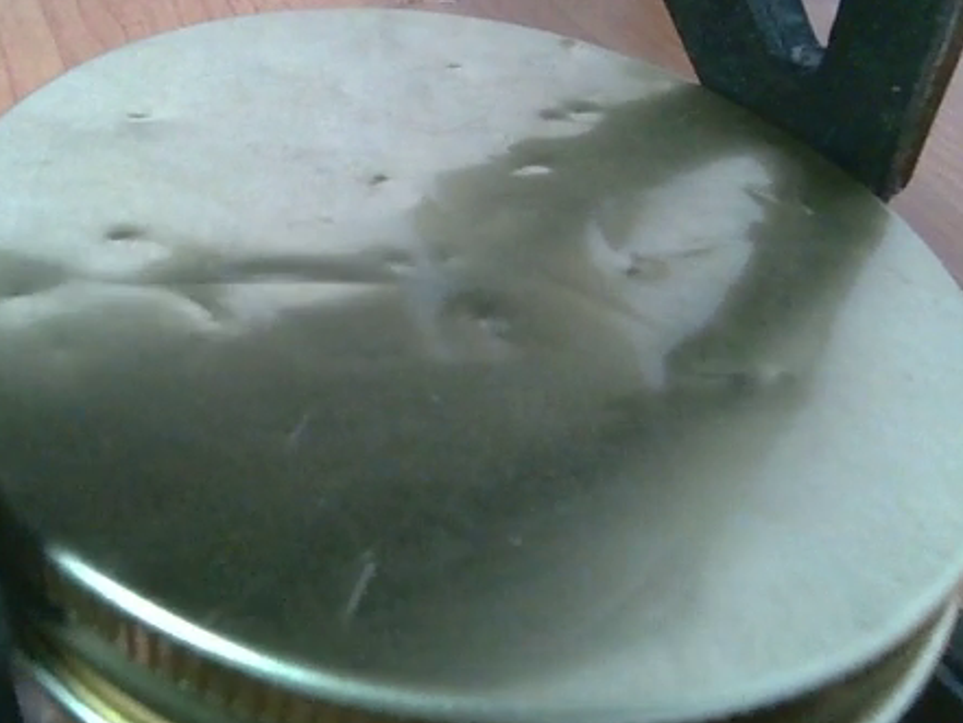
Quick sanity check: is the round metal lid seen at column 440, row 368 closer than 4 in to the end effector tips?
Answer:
Yes.
